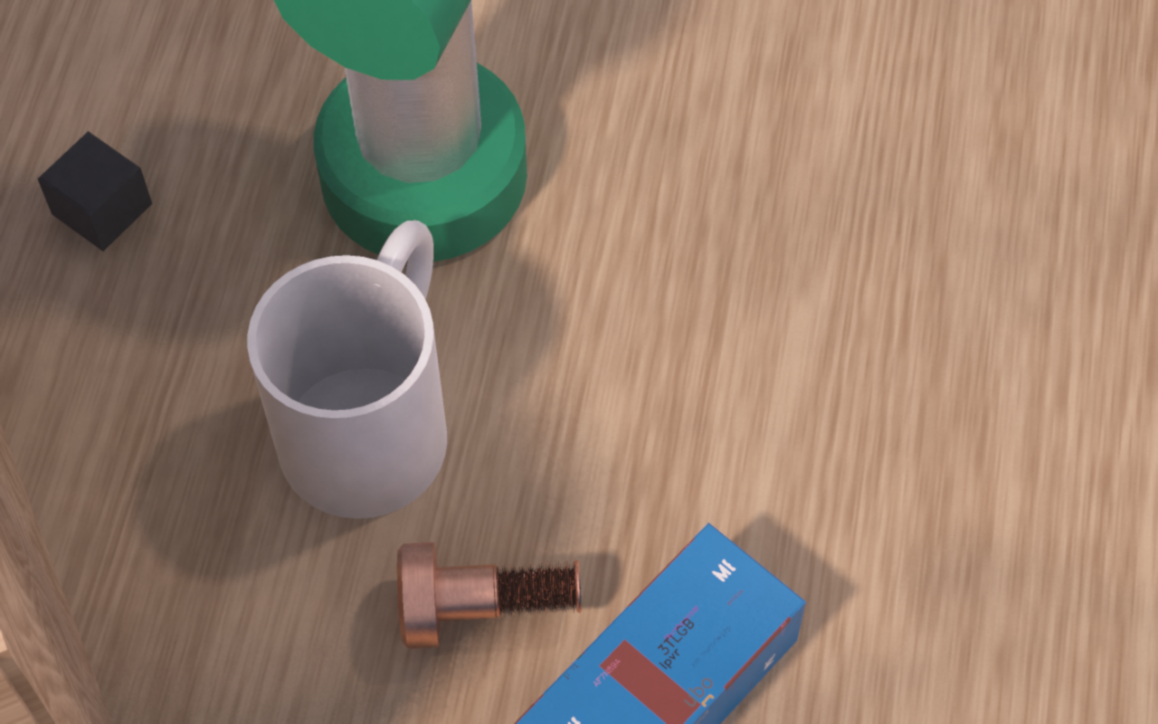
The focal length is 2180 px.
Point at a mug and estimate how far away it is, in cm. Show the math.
Position in the image: (352, 362)
Edge pixels: (255, 379), (438, 365)
Apparent size = √((438 - 255)² + (379 - 365)²) = 184 px
Real size ≈ 6.4 cm
Distance = focal length · real size / apparent size = 2180 · 6.4 / 184 = 75.8 cm
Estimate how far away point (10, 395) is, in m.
0.847
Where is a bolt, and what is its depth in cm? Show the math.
Position in the image: (471, 592)
Edge pixels: (398, 596), (580, 586)
Apparent size = √((580 - 398)² + (596 - 586)²) = 182 px
Real size ≈ 6.5 cm
Distance = focal length · real size / apparent size = 2180 · 6.5 / 182 = 77.9 cm
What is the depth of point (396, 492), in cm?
81.0
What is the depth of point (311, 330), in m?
0.811
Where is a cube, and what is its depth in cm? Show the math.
Position in the image: (95, 191)
Edge pixels: (62, 156), (130, 225)
Apparent size = √((130 - 62)² + (225 - 156)²) = 97 px
Real size ≈ 3.8 cm
Distance = focal length · real size / apparent size = 2180 · 3.8 / 97 = 85.4 cm
